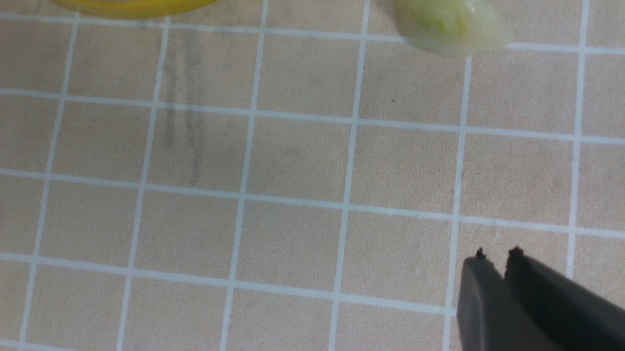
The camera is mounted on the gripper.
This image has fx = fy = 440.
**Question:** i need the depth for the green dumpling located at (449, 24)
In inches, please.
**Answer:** 7.4

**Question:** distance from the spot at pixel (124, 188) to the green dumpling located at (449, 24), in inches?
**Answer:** 6.5

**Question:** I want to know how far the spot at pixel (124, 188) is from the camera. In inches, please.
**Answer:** 8.3

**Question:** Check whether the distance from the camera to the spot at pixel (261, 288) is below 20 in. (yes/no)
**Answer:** yes

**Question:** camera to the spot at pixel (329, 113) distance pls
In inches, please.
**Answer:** 8.0

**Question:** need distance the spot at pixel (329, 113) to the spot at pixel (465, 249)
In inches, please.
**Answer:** 3.3

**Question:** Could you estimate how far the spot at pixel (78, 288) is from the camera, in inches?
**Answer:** 8.2

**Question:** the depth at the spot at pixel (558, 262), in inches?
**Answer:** 7.3

